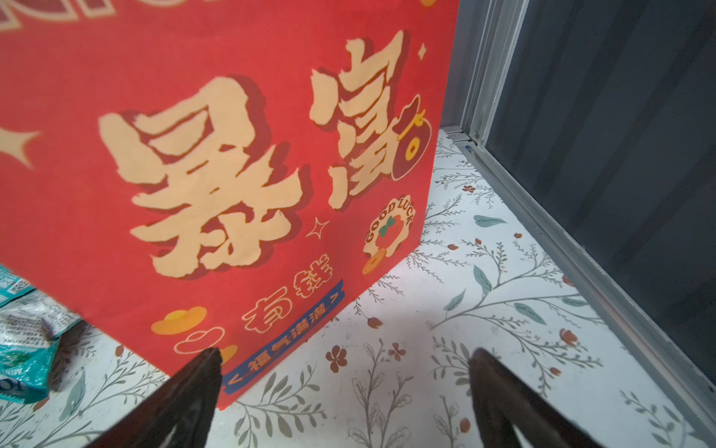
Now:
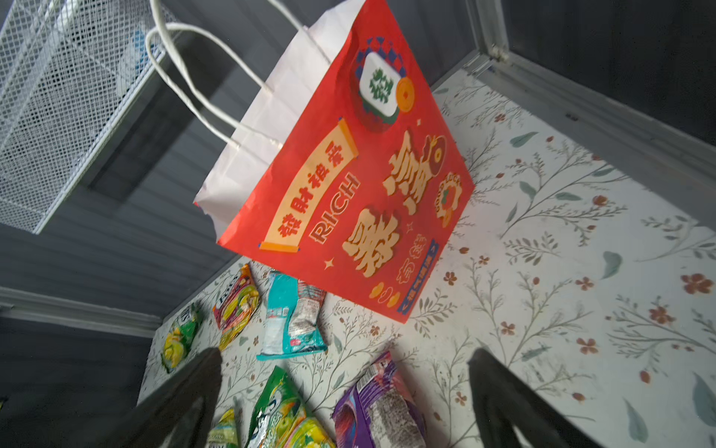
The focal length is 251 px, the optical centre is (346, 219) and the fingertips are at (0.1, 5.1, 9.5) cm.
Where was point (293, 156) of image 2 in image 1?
out of view
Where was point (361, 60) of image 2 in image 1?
out of view
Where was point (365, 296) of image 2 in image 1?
[143, 323]
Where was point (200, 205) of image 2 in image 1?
out of view
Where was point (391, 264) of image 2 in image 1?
[243, 278]
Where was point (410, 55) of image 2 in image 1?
out of view
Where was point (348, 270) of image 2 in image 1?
[106, 219]
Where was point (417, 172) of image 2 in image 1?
[378, 137]
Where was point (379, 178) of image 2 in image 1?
[312, 54]
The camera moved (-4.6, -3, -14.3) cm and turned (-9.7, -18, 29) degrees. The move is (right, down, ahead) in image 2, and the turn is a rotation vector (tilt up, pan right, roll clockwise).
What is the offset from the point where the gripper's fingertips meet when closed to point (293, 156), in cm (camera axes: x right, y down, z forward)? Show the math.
Same point in image 1: out of view, so can't triangulate
Estimated depth ≈ 17.4 cm
Right of the camera ≈ -3.7 cm
Down from the camera ≈ -4.1 cm
From the fingertips = (right, down, depth) - fingertips = (-3.7, -4.1, 17.4) - (0.1, 5.1, 9.5) = (-3.8, -9.2, 7.9) cm
Would closing now pinch that exact spot? no
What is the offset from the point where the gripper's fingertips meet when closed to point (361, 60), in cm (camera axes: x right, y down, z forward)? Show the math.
Same point in image 1: out of view, so can't triangulate
Estimated depth ≈ 19.0 cm
Right of the camera ≈ 1.1 cm
Down from the camera ≈ -11.2 cm
From the fingertips = (right, down, depth) - fingertips = (1.1, -11.2, 19.0) - (0.1, 5.1, 9.5) = (1.0, -16.3, 9.5) cm
Would closing now pinch that exact spot? no
